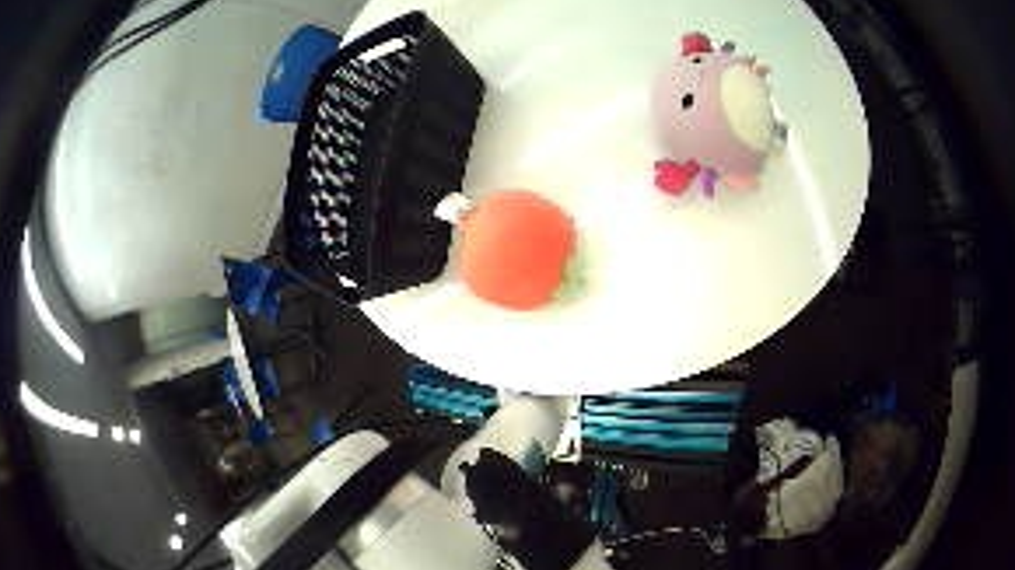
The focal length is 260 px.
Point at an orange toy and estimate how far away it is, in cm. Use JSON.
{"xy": [516, 250], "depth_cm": 21.9}
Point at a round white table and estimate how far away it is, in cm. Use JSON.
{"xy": [645, 326], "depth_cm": 26.4}
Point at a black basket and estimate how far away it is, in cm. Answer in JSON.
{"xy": [383, 169], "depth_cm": 21.7}
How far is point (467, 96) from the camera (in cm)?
26.6
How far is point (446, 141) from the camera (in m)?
0.276
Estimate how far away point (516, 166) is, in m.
0.295
